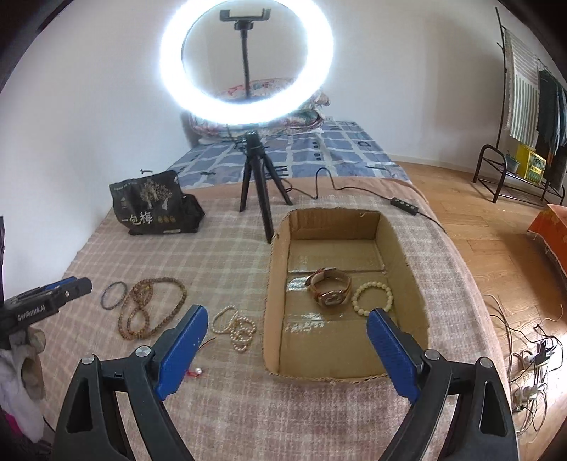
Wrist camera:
The spot at (439, 247) — depth (inches)? Roughly is fine. Digits only. Answer: 14
Looking at this photo, what's the depth of the spot at (274, 217) (inches)? Roughly is fine. Digits only. Answer: 18
For my depth test, please say which of the spot at (225, 377) and the spot at (271, 74) is the farther object. Answer: spot at (271, 74)
Measure how far the spot at (274, 217) and the spot at (439, 247) are from each other. Report lengths in inches. Roughly is fine. Digits only. Answer: 14
